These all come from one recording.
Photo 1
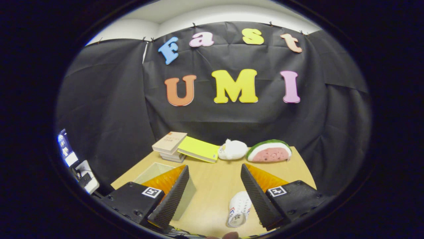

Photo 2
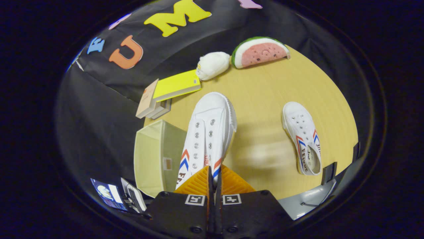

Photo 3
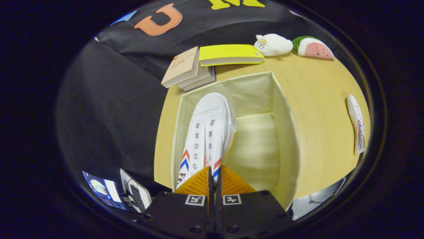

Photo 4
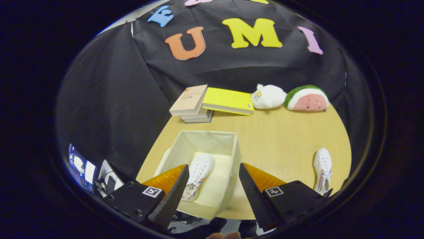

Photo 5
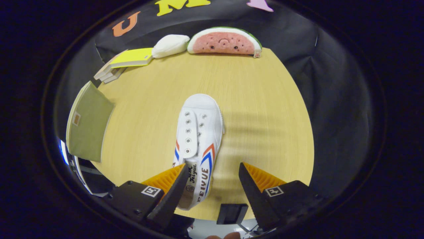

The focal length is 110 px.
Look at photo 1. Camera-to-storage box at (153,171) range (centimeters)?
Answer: ~37.2 centimeters.
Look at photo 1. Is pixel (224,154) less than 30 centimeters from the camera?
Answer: Nope.
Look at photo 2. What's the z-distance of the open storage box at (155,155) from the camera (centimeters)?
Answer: ~38.1 centimeters.
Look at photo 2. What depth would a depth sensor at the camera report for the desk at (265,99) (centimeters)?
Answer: ~34.4 centimeters.
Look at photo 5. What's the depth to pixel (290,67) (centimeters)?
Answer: ~56.9 centimeters.
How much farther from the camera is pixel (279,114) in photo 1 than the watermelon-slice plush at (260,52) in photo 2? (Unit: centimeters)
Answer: 43.0 centimeters.
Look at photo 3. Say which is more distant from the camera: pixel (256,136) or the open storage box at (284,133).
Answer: Pixel (256,136).
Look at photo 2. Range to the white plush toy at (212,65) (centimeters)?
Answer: ~42.7 centimeters.
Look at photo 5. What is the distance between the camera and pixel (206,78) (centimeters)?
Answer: ~28.7 centimeters.
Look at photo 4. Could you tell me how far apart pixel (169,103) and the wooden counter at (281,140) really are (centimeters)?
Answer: ~106.2 centimeters.
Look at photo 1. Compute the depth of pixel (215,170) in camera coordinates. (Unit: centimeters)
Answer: ~56.8 centimeters.
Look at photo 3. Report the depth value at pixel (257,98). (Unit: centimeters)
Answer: ~21.4 centimeters.
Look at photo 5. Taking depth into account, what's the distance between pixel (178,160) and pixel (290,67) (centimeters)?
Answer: ~96.3 centimeters.
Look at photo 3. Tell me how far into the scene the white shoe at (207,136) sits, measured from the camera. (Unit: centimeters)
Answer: ~14.2 centimeters.
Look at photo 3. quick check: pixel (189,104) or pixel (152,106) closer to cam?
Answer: Pixel (189,104).
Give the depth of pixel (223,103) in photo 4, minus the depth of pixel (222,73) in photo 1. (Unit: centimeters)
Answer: -25.2 centimeters.
